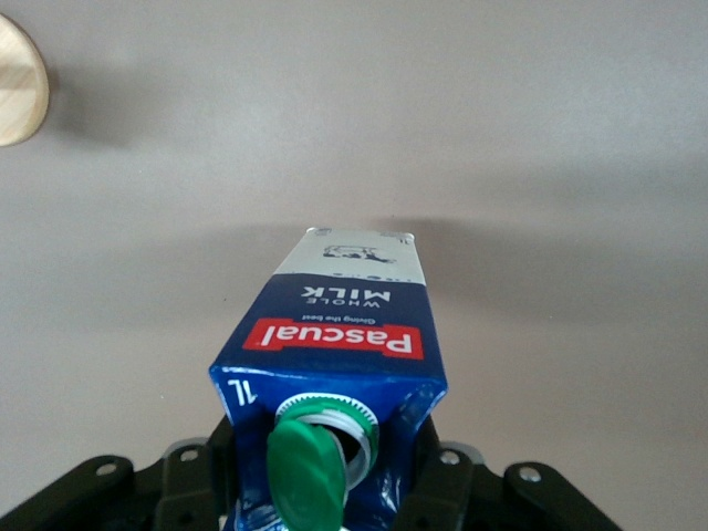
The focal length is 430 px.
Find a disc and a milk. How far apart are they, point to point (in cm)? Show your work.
Disc: pixel (18, 83), depth ≈ 42.7 cm
Milk: pixel (339, 331), depth ≈ 14.8 cm
Gap in the image plane ≈ 39.3 cm
Depth gap = 42.7 - 14.8 = 27.9 cm
Total distance = sqrt(gap in the image plane^2 + depth gap^2) = sqrt(39.3^2 + 27.9^2) = 48.2 cm
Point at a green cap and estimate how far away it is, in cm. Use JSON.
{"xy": [305, 475], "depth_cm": 11.4}
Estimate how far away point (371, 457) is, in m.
0.124
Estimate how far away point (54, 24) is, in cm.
41.8
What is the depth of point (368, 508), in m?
0.132
